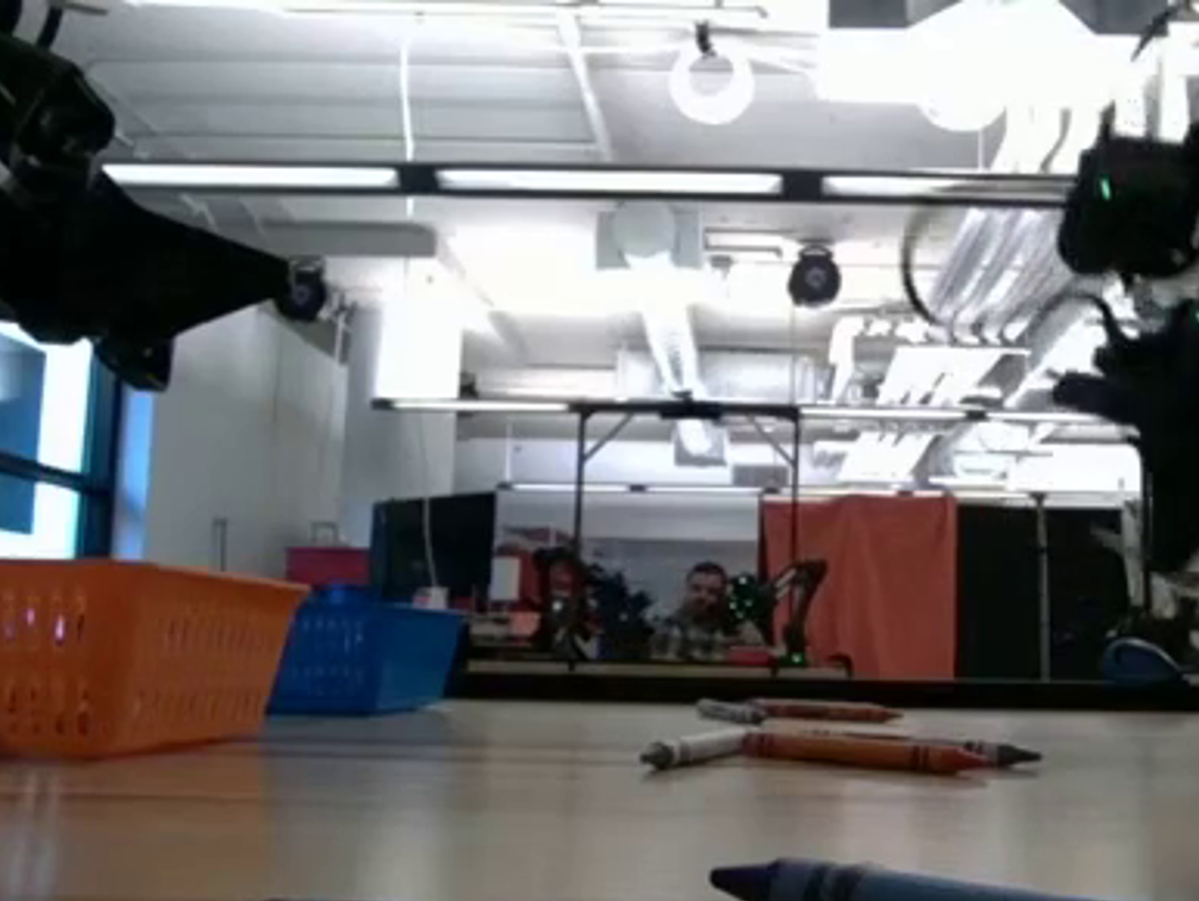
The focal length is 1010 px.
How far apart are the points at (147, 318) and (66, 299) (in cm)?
3.9
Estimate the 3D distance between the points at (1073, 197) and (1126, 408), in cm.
13.9
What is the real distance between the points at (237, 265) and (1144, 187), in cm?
43.3
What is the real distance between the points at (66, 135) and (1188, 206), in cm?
51.9
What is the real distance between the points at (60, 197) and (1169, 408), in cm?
47.6
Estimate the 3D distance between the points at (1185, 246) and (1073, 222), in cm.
5.9
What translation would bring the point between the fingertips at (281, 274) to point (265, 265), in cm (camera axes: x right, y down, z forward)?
-0.3, -0.2, -0.6
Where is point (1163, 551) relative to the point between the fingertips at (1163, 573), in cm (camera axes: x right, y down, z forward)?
-0.3, -1.2, -0.8
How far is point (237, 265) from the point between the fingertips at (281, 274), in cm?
1.7
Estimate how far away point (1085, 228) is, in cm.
54.6
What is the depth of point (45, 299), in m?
0.419
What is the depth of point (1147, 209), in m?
0.524
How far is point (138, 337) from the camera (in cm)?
42.2
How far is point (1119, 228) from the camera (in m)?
0.535
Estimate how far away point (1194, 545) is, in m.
0.548
